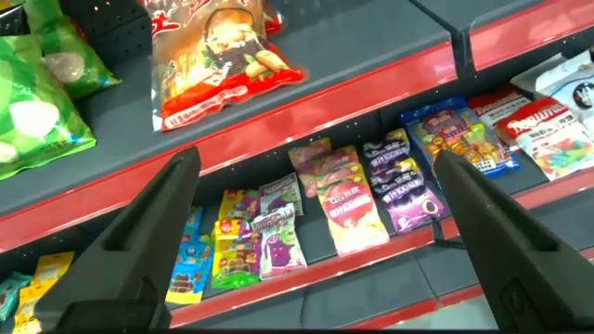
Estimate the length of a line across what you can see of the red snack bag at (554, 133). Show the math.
Actual size ≈ 12.3 cm
Endpoints: (531, 157), (573, 115)
Apparent size = √((573 - 531)² + (157 - 115)²) = 59 px
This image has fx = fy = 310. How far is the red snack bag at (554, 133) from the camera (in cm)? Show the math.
Depth = focal length × actual size / apparent size = 310 × 12.3 / 59 = 64.6 cm
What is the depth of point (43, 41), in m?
0.447
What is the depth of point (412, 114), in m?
0.761
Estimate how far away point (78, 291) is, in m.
0.067
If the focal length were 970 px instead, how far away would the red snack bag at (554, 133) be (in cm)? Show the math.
Depth = focal length × actual size / apparent size = 970 × 12.3 / 59 = 202.2 cm
